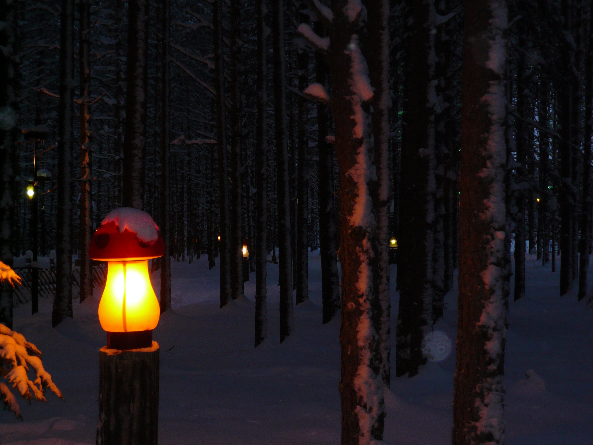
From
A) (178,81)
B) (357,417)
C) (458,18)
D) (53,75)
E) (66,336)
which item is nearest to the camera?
(357,417)

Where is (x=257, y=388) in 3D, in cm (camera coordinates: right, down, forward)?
(-58, 247, 749)

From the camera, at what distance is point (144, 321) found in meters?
2.95

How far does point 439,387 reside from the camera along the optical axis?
7336 millimetres

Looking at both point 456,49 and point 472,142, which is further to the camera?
point 456,49

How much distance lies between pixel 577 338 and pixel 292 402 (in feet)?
25.6

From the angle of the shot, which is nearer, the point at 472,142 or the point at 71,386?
the point at 472,142

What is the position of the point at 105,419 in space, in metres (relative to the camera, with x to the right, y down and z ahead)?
(-1.03, 1.06, 2.71)

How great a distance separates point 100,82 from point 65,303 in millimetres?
19194

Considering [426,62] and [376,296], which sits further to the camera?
[426,62]

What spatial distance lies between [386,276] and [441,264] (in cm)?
463

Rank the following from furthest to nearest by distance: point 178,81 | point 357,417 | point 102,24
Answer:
point 178,81 → point 102,24 → point 357,417

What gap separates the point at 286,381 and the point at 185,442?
11.1ft

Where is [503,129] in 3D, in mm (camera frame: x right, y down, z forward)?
(1632, -730, 3977)

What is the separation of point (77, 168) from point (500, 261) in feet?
155

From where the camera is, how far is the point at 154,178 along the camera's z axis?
99.5ft

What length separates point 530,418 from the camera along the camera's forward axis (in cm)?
584

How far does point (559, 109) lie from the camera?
20.6 metres

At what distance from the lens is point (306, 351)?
10.3 metres

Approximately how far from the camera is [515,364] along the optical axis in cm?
915

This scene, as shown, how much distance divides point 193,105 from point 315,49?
27.3 m

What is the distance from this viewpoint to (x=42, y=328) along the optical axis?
11.2m

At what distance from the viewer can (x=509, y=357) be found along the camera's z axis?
384 inches
